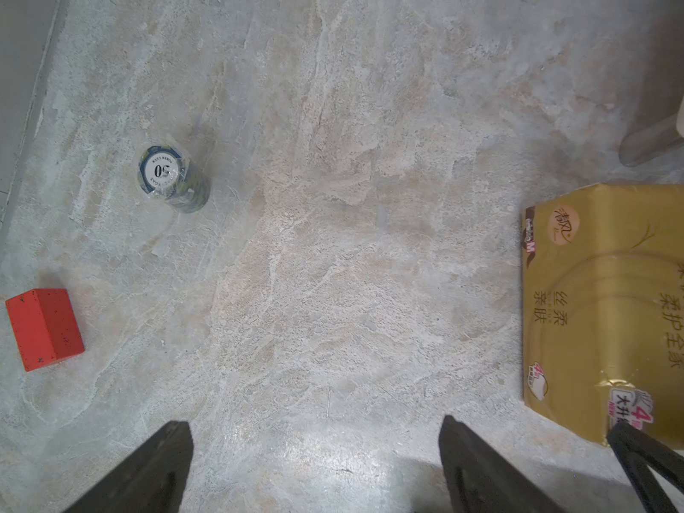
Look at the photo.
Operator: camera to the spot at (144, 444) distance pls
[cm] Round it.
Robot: 7 cm.
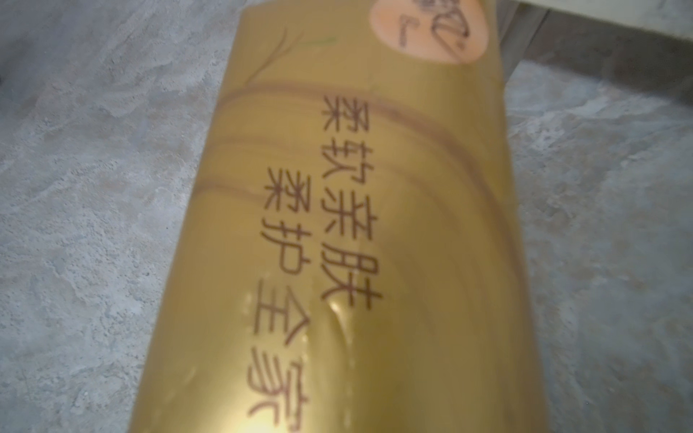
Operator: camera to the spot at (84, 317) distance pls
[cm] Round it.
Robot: 14 cm.
